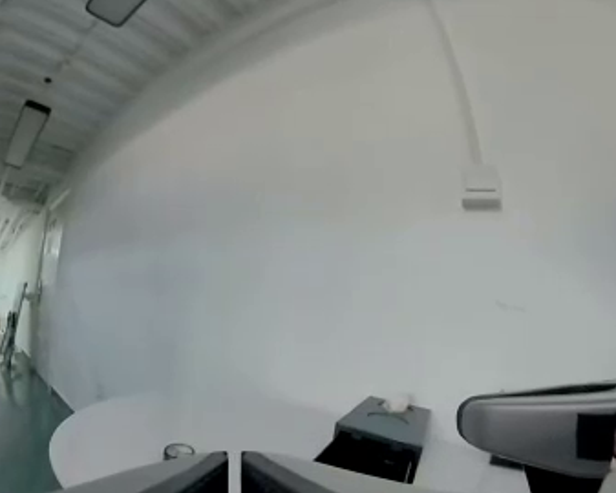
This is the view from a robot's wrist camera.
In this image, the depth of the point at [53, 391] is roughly 154.3 cm.
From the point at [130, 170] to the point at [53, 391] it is 208.5 cm.
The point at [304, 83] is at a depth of 101.2 cm.
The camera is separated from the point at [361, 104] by 87.3 cm.
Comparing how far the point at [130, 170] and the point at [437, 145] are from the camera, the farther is the point at [130, 170].
